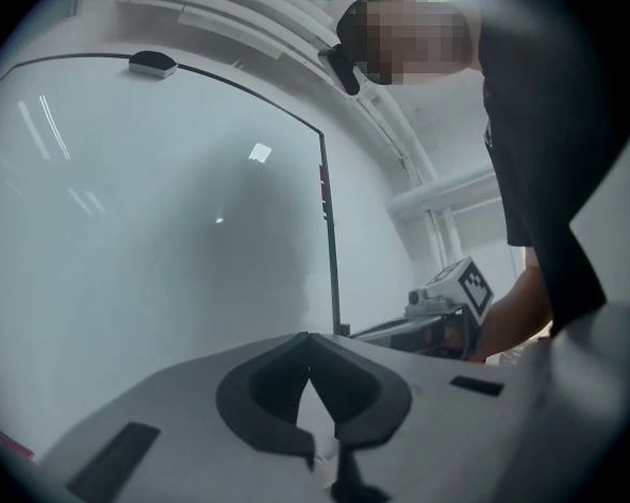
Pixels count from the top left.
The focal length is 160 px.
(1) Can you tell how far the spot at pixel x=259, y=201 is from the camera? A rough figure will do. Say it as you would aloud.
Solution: Twenty-seven centimetres
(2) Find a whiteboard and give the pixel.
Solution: x=160, y=216
